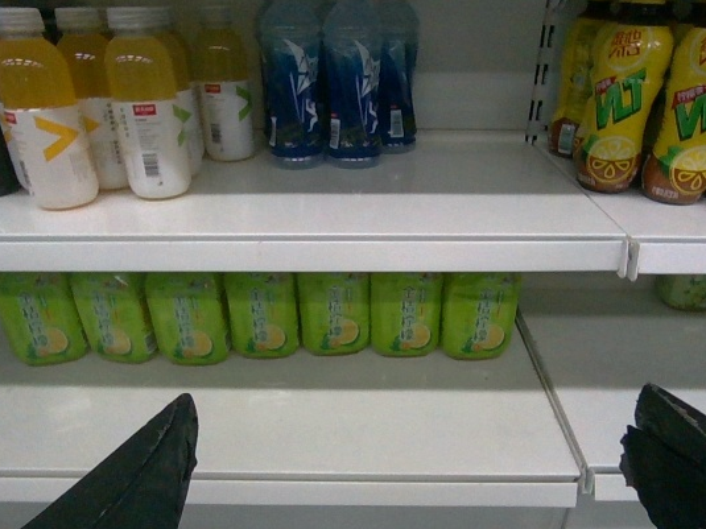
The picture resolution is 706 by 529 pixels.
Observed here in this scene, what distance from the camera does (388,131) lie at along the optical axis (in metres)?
0.722

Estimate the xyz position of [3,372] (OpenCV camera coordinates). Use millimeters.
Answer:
(-488, 152, 735)

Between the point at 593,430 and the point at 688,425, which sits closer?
the point at 688,425

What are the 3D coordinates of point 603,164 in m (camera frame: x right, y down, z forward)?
(0.276, -0.111, 0.581)

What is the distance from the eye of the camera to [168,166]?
0.566 meters

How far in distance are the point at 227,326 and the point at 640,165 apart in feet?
1.818

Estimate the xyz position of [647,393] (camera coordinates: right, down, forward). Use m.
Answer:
(0.054, 0.024, 0.094)

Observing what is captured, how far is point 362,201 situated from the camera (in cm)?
57.7

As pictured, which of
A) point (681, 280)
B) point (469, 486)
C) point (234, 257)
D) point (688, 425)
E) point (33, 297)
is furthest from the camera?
point (681, 280)

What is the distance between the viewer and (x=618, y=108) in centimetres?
55.4

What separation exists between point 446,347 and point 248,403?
0.280 metres

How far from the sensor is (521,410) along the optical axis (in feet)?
2.154

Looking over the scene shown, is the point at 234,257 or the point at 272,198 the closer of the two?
the point at 234,257

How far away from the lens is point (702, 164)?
54.0cm

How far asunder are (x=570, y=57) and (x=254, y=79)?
0.411m

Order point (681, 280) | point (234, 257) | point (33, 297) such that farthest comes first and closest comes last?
point (681, 280) > point (33, 297) > point (234, 257)

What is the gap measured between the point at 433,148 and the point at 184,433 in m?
0.714

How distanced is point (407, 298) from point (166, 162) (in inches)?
13.20

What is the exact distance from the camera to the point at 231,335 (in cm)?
74.1

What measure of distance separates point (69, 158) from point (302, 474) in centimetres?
41.3

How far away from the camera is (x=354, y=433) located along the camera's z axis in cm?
62.9

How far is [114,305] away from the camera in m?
0.695

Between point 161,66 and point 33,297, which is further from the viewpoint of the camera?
point 33,297
